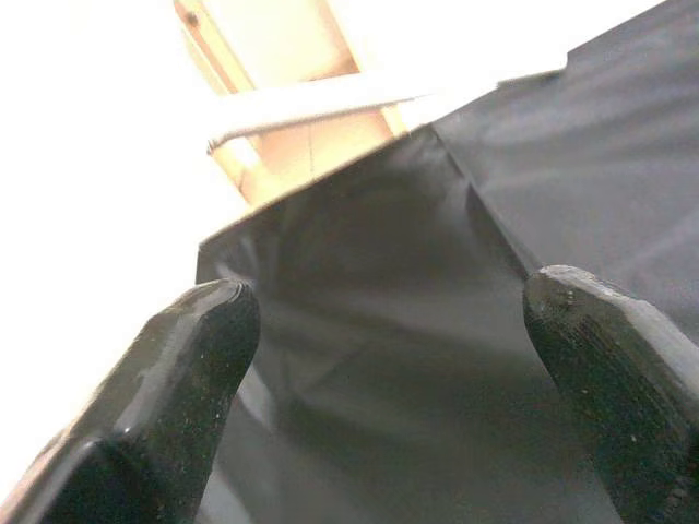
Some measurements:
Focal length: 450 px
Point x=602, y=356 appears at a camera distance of 0.071m.
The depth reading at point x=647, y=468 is 0.063m.
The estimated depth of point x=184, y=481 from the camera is 0.065m.
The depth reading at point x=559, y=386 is 0.086m.
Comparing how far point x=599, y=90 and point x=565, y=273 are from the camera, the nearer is point x=565, y=273.
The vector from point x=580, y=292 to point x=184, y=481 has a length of 0.072m.
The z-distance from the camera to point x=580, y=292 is 0.079m.
